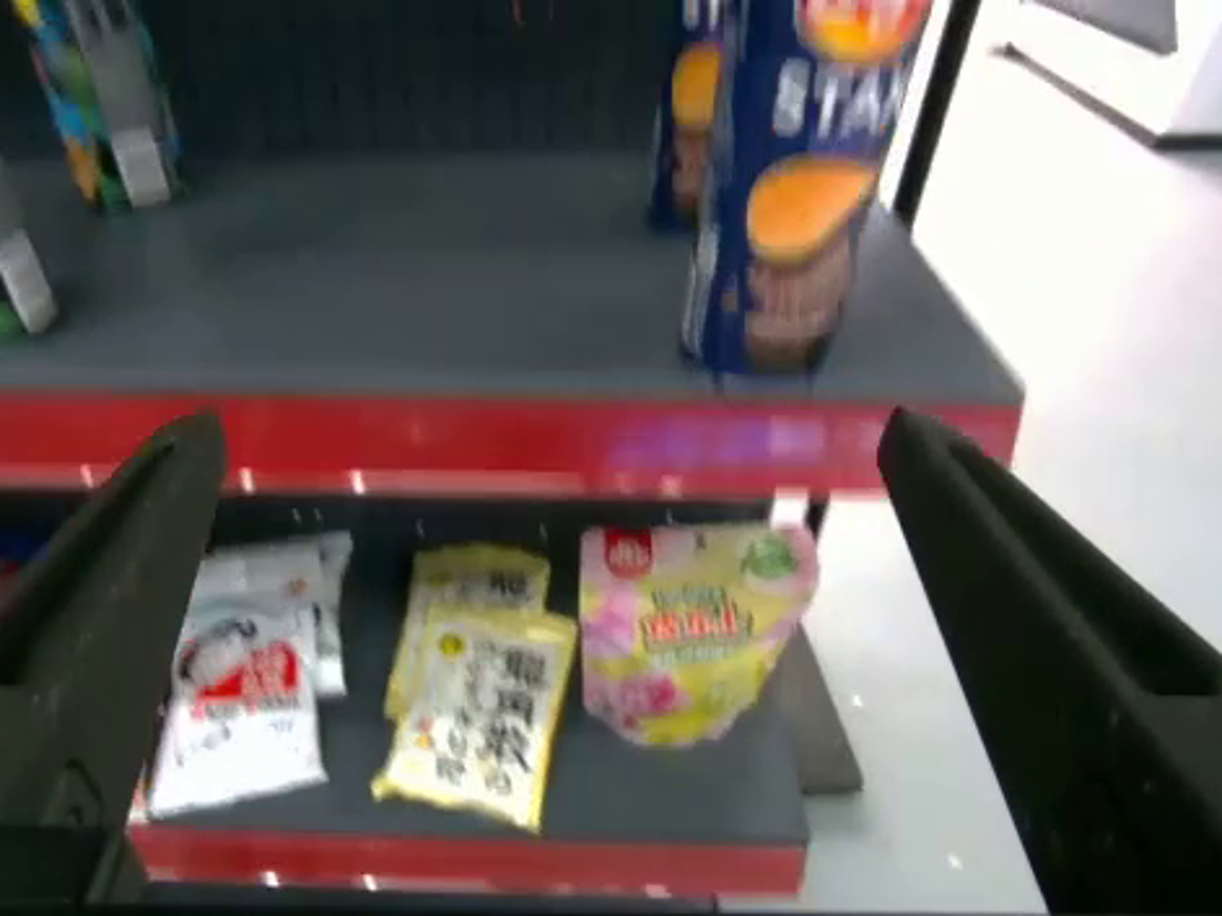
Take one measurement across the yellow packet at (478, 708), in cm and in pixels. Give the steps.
Actual size ~ 12.2 cm
Edges: (412, 694), (557, 726)
Size in pixels = sqrt((557 - 412)**2 + (726 - 694)**2) = 148 px
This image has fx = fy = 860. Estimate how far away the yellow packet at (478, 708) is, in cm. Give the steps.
Depth = focal length * actual size / size in pixels = 860 * 12.2 / 148 = 70.9 cm
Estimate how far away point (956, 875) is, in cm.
113.5
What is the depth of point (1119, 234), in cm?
238.5
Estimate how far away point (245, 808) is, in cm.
66.9
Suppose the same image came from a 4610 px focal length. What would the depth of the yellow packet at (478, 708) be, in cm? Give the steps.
Depth = focal length * actual size / size in pixels = 4610 * 12.2 / 148 = 380.0 cm
